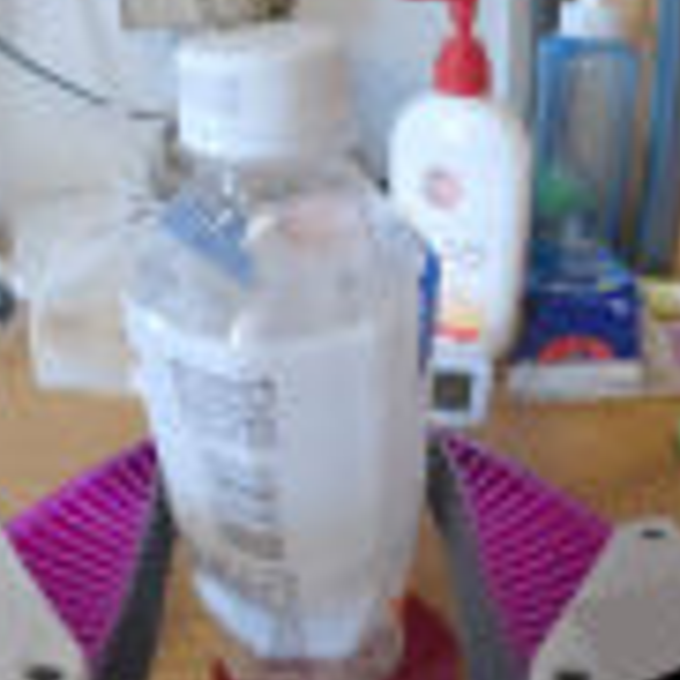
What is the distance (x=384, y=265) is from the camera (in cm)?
9.2

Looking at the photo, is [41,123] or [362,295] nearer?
[362,295]

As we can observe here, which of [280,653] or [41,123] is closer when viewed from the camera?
[280,653]

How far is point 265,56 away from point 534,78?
372 mm

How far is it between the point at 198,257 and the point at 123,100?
0.350m

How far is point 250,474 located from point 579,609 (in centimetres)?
5.4

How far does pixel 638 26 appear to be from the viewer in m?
0.307

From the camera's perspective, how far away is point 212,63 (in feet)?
0.257

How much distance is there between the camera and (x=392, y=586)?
135 millimetres

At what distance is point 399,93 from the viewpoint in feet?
1.386

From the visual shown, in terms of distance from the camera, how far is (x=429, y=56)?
411mm

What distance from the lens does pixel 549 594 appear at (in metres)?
0.091

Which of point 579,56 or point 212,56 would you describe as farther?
point 579,56

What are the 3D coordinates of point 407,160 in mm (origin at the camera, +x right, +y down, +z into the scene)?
(28, -72, 258)

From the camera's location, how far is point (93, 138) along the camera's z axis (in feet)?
1.320

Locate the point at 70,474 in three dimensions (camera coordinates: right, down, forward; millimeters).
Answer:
(-105, 59, 244)

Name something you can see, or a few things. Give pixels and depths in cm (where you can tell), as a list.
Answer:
- white pump bottle [452,168]: 24.5 cm
- taller clear pump bottle [586,93]
- clear plastic water bottle [280,392]
